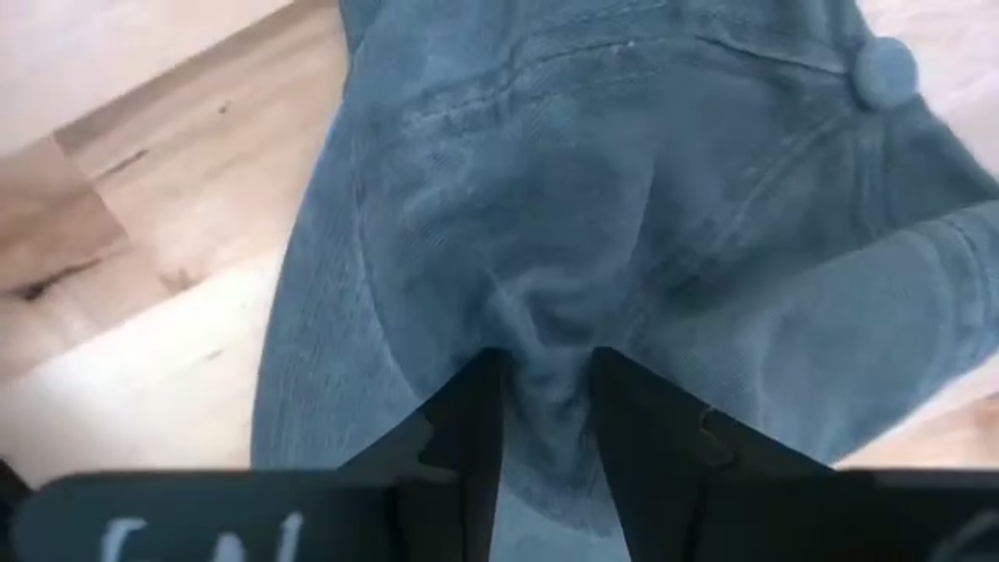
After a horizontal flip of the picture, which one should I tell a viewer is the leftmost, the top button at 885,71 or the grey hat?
the top button
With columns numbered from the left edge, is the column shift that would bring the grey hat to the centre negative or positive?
negative
